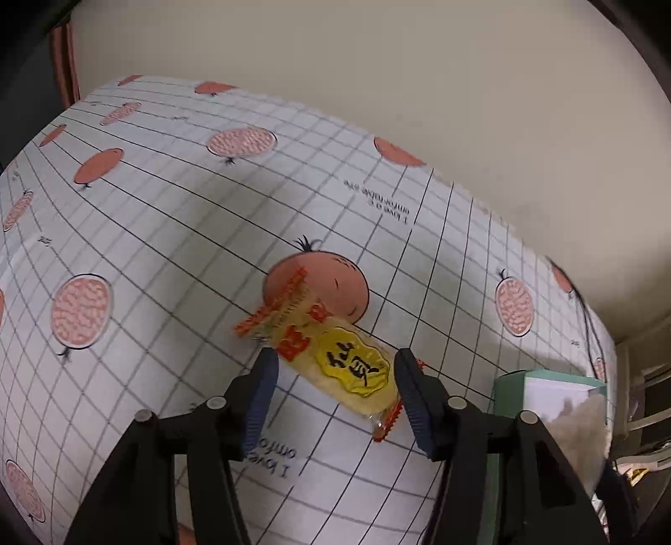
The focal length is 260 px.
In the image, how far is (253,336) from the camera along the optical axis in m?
0.14

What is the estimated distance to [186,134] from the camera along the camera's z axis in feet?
0.69

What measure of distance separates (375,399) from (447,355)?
0.08 m

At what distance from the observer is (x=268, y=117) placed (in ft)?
0.81

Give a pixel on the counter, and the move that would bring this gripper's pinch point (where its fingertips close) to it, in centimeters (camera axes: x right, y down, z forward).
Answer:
(159,235), offset (-12.9, -7.4, 2.7)

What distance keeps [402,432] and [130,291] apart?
0.664ft

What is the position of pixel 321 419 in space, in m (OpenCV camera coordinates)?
(-0.008, 0.076, 0.134)

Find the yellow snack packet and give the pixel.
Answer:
(336, 356)

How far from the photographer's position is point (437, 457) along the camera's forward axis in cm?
6.2

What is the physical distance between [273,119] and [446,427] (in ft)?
1.03

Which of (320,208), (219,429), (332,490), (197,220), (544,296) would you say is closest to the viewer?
(219,429)

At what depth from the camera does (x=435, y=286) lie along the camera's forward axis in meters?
0.19

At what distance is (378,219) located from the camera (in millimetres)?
209

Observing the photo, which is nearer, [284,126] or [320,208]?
[320,208]

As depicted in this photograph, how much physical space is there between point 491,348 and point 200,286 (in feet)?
0.74

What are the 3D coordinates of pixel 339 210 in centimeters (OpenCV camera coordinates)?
(0.4, -6.3, 20.3)

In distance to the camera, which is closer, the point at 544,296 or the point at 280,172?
the point at 280,172

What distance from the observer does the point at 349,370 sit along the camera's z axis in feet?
0.41

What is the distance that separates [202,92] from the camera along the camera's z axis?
0.835 feet
